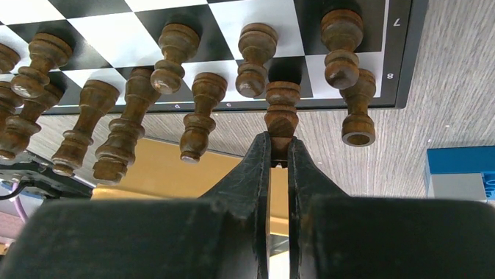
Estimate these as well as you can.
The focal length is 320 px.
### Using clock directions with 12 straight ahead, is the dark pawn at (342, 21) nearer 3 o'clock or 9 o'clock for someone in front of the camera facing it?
9 o'clock.

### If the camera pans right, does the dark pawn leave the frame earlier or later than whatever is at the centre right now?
Later.

